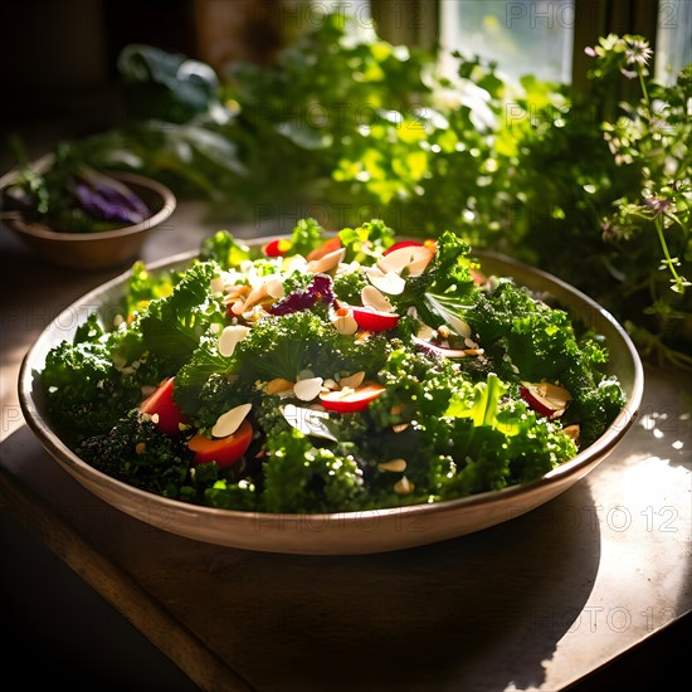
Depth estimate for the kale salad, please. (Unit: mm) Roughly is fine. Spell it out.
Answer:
six hundred ninety-nine millimetres
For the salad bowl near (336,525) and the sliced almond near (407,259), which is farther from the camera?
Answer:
the sliced almond
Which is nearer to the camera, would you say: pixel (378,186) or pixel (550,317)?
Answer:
pixel (550,317)
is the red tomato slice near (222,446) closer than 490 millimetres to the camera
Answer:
no
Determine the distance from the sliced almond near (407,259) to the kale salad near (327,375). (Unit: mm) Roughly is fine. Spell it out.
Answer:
ninety-seven millimetres
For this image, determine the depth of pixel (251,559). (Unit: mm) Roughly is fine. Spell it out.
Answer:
six hundred ninety-nine millimetres
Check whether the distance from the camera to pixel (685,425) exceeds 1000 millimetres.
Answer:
no
